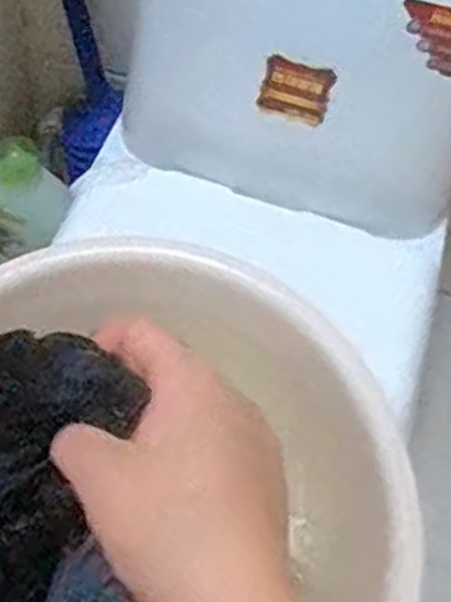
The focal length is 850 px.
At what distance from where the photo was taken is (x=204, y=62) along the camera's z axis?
849mm

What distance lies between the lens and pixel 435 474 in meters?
1.24

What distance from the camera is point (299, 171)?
926mm

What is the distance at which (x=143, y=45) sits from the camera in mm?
832

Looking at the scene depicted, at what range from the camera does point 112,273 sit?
611 mm

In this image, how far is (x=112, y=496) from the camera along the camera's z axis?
32.2 cm

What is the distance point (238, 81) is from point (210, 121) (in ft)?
0.19

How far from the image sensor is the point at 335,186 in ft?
3.03

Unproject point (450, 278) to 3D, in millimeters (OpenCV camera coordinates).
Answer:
(335, -42, 1329)

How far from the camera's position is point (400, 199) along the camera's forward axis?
90.5 cm

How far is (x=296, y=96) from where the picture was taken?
73.9 cm

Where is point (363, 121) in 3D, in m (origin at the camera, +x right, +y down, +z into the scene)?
(0.143, -0.189, 0.883)

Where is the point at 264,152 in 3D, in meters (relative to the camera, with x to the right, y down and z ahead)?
(0.042, -0.163, 0.921)
